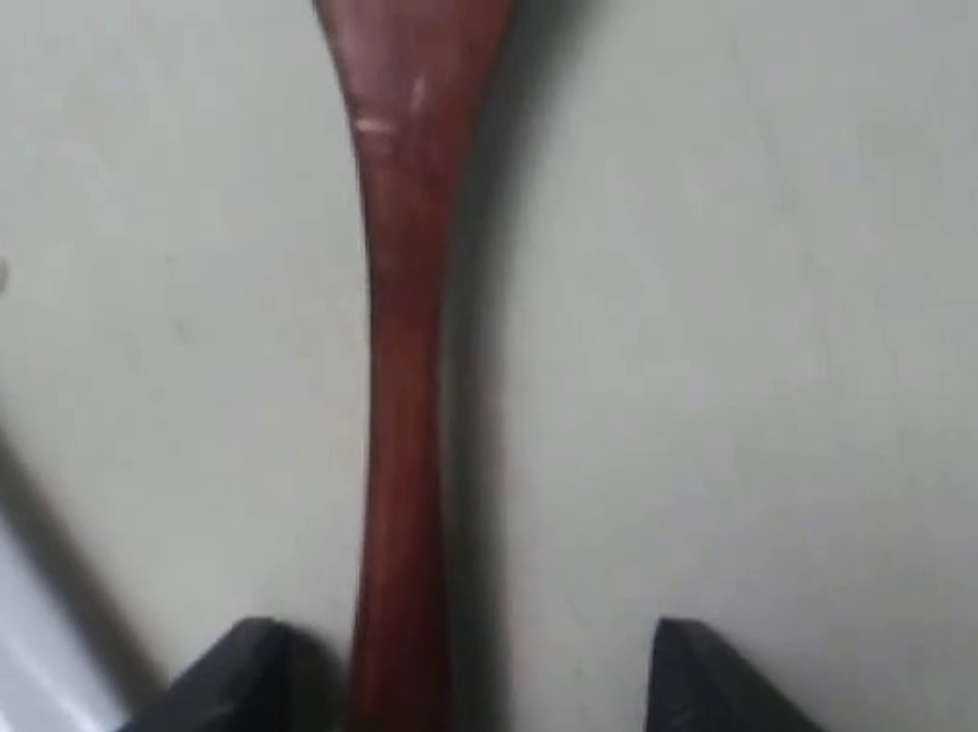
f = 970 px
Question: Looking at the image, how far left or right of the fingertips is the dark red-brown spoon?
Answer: 6 millimeters to the left

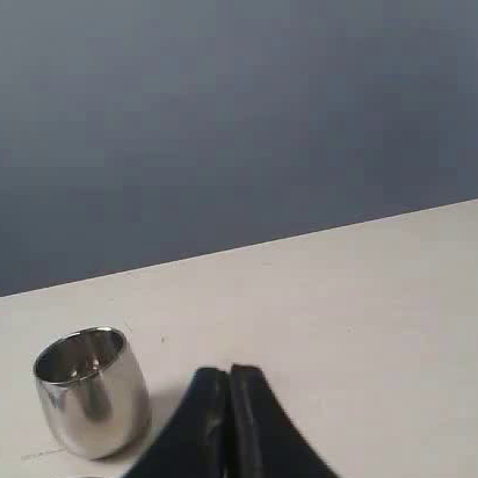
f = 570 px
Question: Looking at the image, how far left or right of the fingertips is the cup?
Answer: 92 millimeters to the left

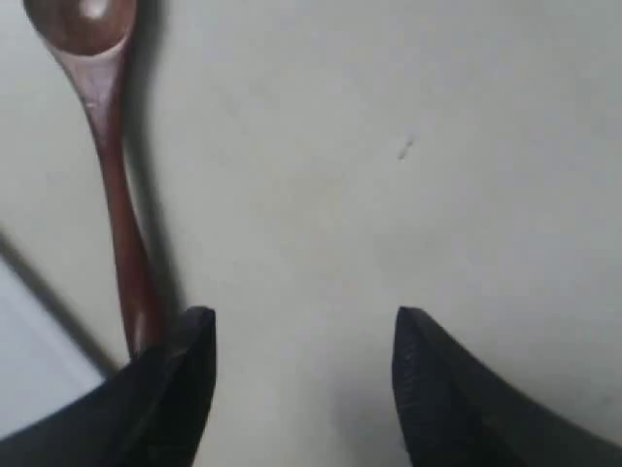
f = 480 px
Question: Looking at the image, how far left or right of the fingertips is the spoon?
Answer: 73 millimeters to the left

